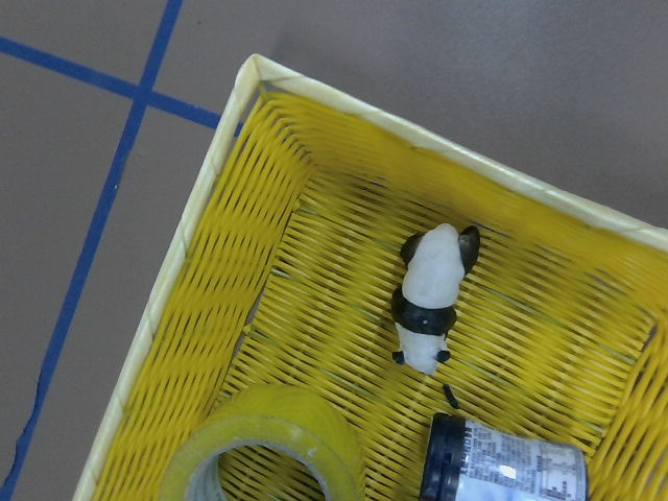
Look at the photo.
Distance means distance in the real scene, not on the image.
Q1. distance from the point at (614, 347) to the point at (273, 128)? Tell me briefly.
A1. approx 0.217 m

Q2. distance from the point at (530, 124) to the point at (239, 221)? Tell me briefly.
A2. approx 0.165 m

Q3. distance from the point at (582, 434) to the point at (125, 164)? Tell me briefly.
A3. approx 0.310 m

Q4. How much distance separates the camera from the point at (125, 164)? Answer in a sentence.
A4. The depth is 0.296 m.

